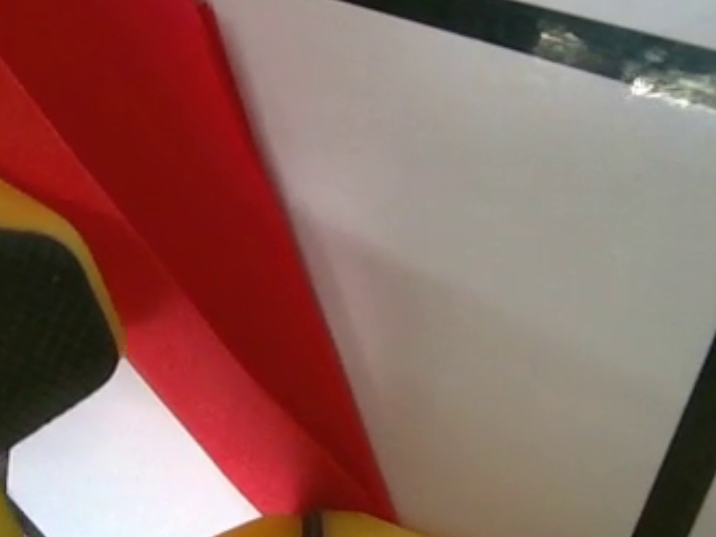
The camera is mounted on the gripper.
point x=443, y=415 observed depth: 8 centimetres.
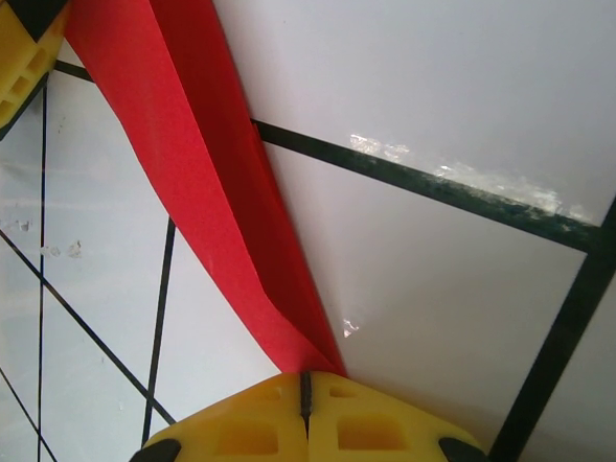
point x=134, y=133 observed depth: 12 centimetres.
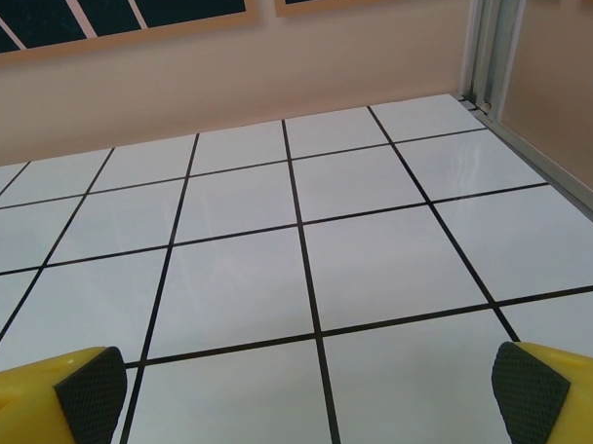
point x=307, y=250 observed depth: 27 centimetres.
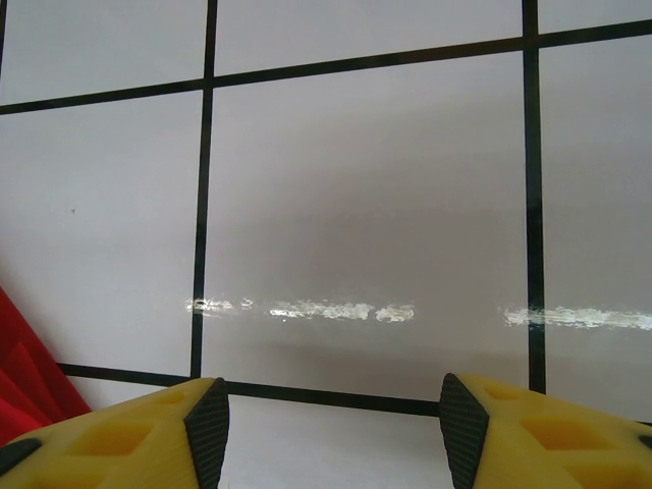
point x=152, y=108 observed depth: 14 centimetres.
